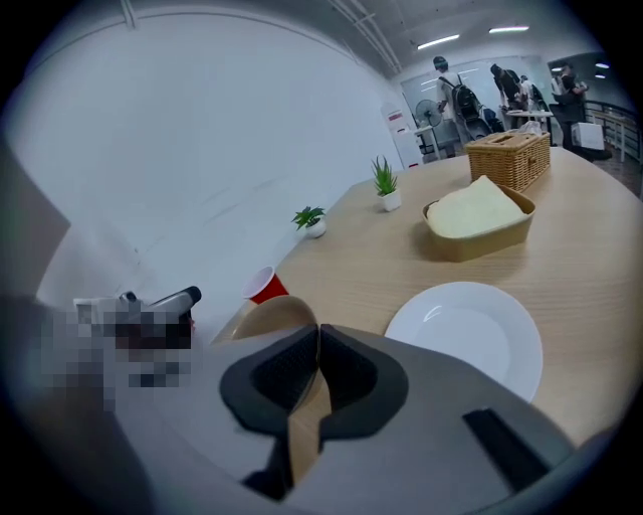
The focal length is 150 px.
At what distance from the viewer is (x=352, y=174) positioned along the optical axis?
877mm

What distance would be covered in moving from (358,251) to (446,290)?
0.601 ft

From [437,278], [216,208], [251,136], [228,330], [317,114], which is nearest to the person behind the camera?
[437,278]

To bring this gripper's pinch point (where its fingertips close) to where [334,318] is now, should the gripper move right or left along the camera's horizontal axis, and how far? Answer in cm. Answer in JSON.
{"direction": "right", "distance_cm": 2.6}

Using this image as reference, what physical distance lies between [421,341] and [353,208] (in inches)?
17.81

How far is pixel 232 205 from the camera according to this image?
408 mm

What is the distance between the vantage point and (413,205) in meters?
0.329

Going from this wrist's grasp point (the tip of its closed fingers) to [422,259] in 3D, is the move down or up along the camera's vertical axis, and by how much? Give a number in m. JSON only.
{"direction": "up", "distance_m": 0.042}

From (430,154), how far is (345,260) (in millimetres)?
3967

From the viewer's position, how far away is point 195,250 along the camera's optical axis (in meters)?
0.336

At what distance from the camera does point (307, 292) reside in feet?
0.949

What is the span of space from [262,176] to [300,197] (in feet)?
0.566

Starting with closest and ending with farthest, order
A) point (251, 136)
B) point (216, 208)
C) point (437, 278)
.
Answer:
point (437, 278) < point (216, 208) < point (251, 136)

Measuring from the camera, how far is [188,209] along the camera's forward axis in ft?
1.053

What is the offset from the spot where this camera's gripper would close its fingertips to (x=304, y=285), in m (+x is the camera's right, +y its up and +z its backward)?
(-0.027, -0.016, -0.204)

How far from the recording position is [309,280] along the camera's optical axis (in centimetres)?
31.7

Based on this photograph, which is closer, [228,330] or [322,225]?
[228,330]

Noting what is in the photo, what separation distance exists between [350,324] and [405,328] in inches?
2.88

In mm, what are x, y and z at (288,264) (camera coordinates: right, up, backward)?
(-94, -34, -432)

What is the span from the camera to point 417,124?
2694 millimetres

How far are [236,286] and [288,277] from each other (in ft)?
0.585

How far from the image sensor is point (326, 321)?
21.4 cm

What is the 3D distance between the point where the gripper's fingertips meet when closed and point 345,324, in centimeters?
10.6

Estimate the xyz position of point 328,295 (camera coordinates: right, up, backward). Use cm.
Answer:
(1.2, -7.4, -25.5)

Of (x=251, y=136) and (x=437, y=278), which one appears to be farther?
(x=251, y=136)

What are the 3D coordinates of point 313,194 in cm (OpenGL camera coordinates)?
(-3.2, 25.3, -64.4)
